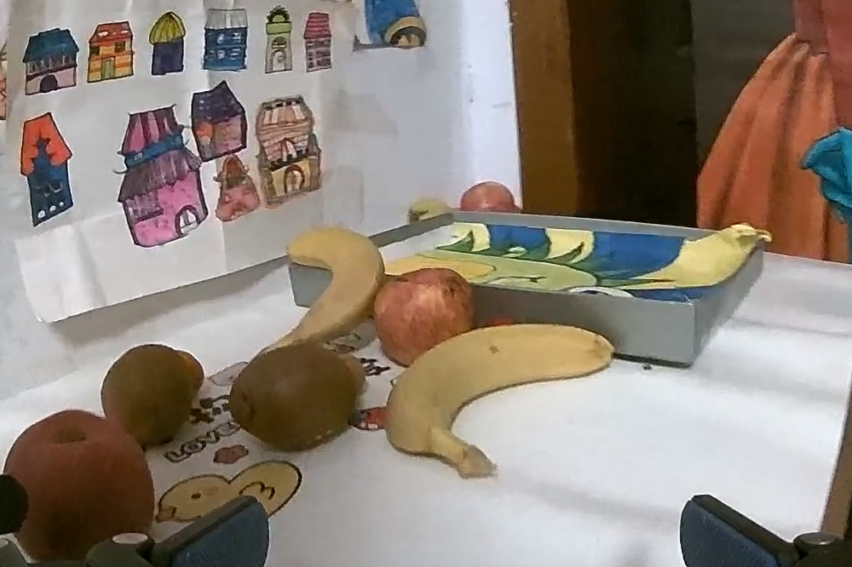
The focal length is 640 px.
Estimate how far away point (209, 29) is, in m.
0.461
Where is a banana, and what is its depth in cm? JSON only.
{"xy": [488, 358], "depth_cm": 34.6}
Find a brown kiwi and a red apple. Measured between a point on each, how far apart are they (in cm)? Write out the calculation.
Brown kiwi: at (294, 398), depth ≈ 29.7 cm
Red apple: at (422, 309), depth ≈ 37.4 cm
Offset across the image ≈ 7.3 cm
Depth offset = 37.4 − 29.7 = 7.7 cm
Straight-line distance = √(offset across the image² + depth offset²) = √(7.3² + 7.7²) = 10.6 cm
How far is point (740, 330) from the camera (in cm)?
40.9
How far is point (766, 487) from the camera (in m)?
0.250
